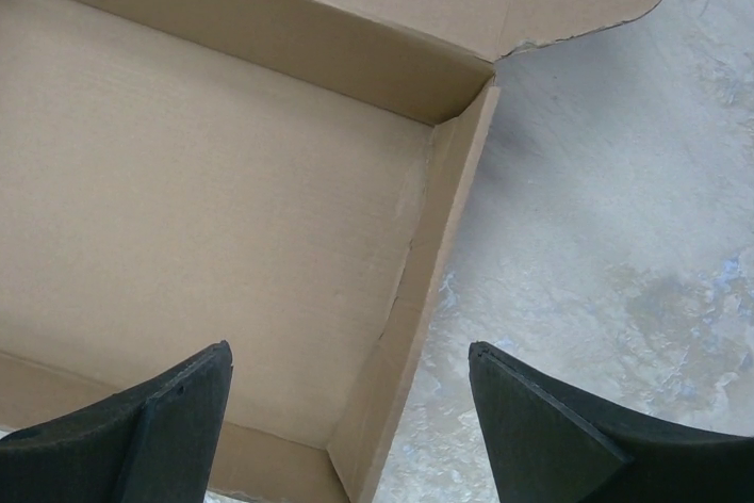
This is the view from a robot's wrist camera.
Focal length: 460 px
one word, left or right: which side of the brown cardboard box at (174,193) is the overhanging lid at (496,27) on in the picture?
Right

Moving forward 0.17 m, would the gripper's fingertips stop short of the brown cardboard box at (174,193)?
No

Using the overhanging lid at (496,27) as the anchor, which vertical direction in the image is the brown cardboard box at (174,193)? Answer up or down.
Down

